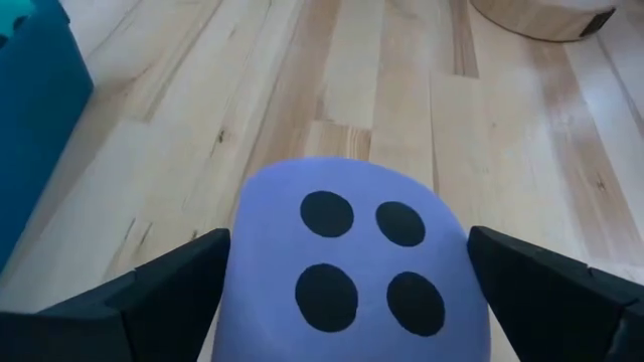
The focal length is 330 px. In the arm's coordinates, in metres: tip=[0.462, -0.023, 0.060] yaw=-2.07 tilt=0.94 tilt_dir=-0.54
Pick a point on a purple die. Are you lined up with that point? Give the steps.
Purple die: at (352, 286)
Going straight down, the gripper lands at: (354, 240)
Error right in the image ≈ -0.003 m
Error up in the image ≈ -0.018 m
Image right, in the arm's axes = (cos(yaw), sin(yaw)) = (cos(-2.07), sin(-2.07)) = (-0.479, -0.878)
Image up, in the arm's axes = (-sin(yaw), cos(yaw)) = (0.878, -0.479)
Move = error right × image right + error up × image up = -0.003 × (-0.479, -0.878) + (-0.018) × (0.878, -0.479) = (-0.014, 0.011) m
Goal = tip + move = (0.462, -0.023) + (-0.014, 0.011) = (0.448, -0.012) m
Distance to move = √((-0.014)² + 0.011²) = 0.018 m
Lined up (within 0.02 m)? 0.018 < 0.02, so yes
